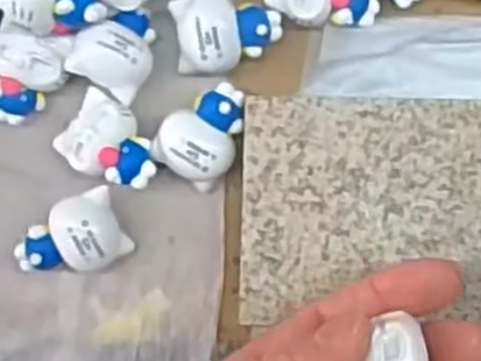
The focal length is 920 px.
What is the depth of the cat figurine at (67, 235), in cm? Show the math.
Edges: (17, 264), (117, 218)
Actual size ≈ 3.6 cm
Size in pixels = √((117 − 17)² + (264 − 218)²) = 110 px
Depth = focal length × actual size / size in pixels = 920 × 3.6 / 110 = 30.1 cm
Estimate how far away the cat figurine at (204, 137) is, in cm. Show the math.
Edges: (237, 88), (175, 175)
Actual size ≈ 3.5 cm
Size in pixels = √((237 − 175)² + (175 − 88)²) = 107 px
Depth = focal length × actual size / size in pixels = 920 × 3.5 / 107 = 30.1 cm
